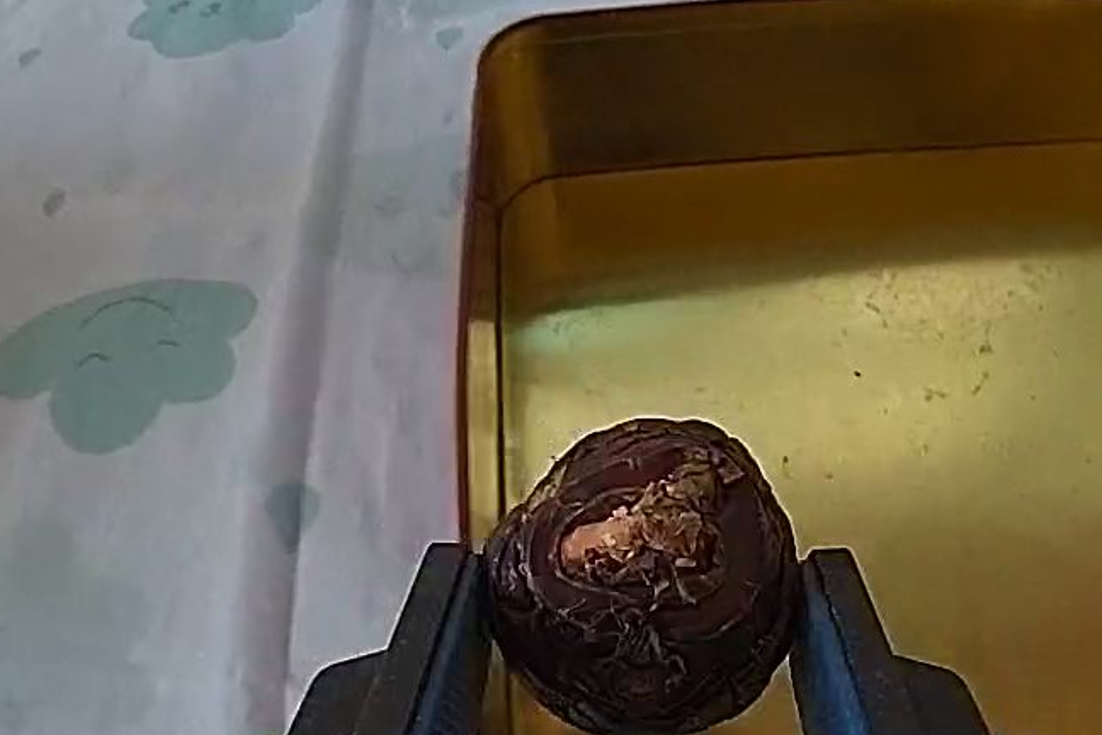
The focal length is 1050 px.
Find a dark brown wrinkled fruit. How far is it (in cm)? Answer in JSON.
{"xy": [640, 592], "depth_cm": 10.4}
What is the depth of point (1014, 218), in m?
0.23
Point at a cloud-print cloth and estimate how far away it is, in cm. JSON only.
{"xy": [87, 206], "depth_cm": 24.6}
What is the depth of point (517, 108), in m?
0.21
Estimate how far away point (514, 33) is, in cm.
20.0
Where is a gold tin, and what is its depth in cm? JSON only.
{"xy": [971, 36], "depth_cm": 20.7}
